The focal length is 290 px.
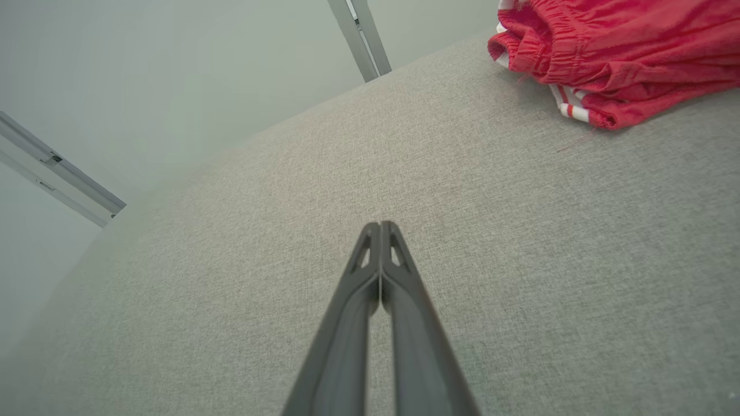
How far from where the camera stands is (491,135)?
0.229 metres

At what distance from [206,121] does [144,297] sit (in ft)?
2.156

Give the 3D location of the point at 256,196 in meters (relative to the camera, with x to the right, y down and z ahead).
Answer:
(-0.125, -0.012, 0.320)

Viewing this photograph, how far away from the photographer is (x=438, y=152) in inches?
9.49

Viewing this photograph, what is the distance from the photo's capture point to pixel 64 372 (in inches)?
11.18

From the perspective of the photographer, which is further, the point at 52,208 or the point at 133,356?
the point at 52,208

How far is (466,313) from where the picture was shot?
0.159m

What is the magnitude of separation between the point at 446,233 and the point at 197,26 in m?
0.775

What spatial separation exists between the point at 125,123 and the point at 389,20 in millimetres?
799

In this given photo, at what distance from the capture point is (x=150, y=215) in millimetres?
440

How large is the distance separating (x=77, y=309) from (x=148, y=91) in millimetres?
632

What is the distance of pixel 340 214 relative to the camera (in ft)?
0.793

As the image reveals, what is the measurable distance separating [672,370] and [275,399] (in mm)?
207

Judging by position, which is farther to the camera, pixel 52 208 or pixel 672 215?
pixel 52 208

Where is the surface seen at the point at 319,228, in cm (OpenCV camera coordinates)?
(-4.2, 1.8, 24.3)

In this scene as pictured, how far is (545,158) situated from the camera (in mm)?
196

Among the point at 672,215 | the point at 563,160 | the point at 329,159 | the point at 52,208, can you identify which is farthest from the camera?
the point at 52,208

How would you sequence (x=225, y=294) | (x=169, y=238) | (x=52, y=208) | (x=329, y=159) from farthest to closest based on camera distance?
1. (x=52, y=208)
2. (x=169, y=238)
3. (x=329, y=159)
4. (x=225, y=294)

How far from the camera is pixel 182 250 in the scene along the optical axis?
1.039 ft

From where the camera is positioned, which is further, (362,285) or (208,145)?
(208,145)

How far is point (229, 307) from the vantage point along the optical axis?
0.763 ft

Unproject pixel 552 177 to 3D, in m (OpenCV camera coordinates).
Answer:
(0.122, -0.019, 0.185)

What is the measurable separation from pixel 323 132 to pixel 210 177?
7.89 inches
